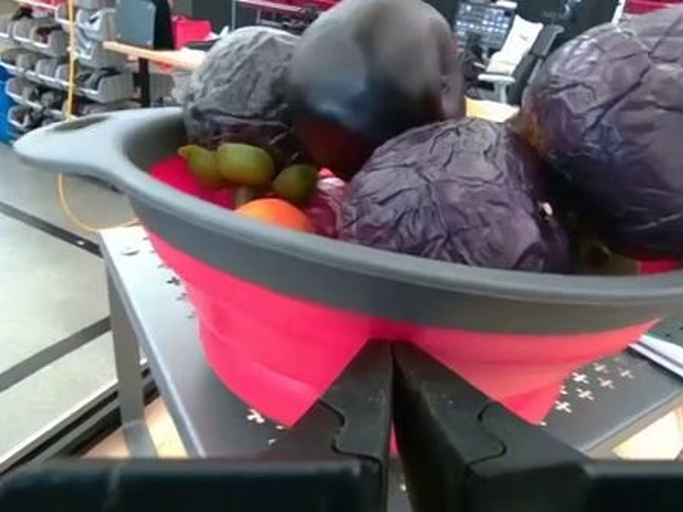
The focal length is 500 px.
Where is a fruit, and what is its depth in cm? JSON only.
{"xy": [245, 162], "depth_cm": 17.4}
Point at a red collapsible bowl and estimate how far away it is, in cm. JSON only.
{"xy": [297, 292], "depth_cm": 11.1}
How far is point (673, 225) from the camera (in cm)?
12.3
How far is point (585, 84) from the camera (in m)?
0.125
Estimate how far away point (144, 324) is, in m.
0.205
